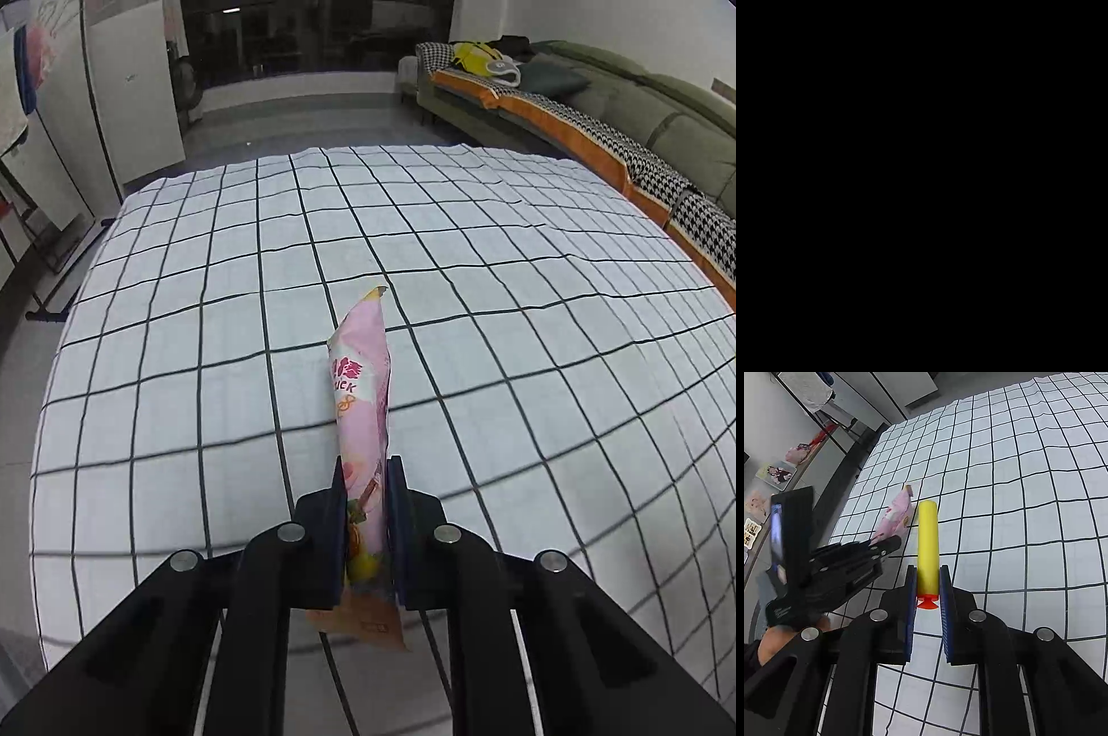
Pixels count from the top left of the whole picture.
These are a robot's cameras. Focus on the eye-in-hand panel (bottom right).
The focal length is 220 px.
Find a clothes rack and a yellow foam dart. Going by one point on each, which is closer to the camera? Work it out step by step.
Clothes rack: at (788, 389), depth ≈ 91.3 cm
Yellow foam dart: at (927, 544), depth ≈ 13.1 cm
Comparison: 13.1 < 91.3
Closer to the camera: yellow foam dart
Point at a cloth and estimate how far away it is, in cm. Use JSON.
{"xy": [1067, 511], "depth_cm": 19.7}
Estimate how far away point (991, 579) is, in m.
0.20
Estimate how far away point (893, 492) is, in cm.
37.7
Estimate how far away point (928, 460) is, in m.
0.38
